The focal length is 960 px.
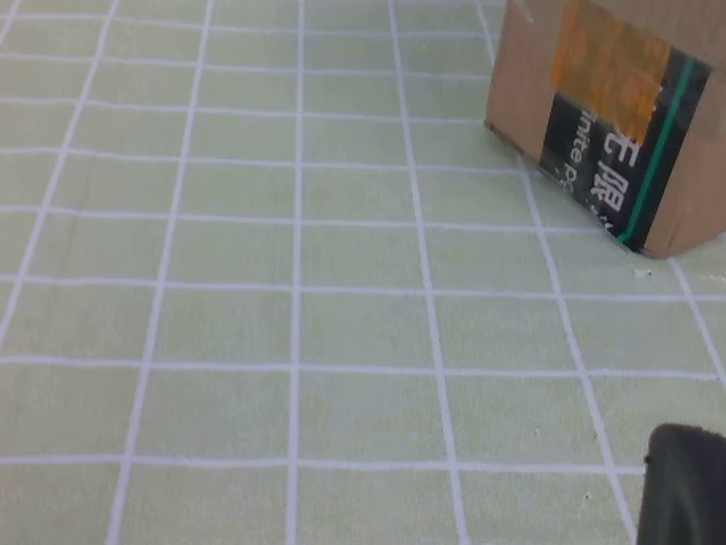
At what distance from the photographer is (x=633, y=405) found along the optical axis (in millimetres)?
334

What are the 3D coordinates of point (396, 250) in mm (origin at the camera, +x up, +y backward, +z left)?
(9, -398, -14)

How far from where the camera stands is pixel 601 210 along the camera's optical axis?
16.21 inches

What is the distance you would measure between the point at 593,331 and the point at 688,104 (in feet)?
0.299

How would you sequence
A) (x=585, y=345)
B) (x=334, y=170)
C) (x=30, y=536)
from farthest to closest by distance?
(x=334, y=170) > (x=585, y=345) > (x=30, y=536)

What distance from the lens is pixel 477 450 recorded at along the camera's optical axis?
1.037 feet

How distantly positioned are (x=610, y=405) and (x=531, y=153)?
0.149 m

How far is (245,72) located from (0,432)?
256 millimetres

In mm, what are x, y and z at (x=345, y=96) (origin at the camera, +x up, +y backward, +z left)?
(91, -495, 9)

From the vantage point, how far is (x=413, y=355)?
351mm

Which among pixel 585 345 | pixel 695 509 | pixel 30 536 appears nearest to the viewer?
pixel 695 509

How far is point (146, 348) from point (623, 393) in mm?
173

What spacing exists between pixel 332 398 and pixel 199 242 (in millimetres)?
106

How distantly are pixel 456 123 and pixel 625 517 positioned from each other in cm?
23.7

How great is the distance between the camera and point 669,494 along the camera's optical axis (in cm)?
10.1

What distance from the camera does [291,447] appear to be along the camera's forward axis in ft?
1.039

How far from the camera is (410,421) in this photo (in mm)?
326

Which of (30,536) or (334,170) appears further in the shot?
(334,170)

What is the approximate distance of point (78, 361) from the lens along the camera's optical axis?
0.348 metres

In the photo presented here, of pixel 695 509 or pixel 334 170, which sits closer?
pixel 695 509

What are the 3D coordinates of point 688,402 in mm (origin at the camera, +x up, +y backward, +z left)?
(-46, -337, -114)

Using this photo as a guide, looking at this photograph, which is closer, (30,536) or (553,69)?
(30,536)

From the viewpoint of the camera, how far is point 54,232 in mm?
406
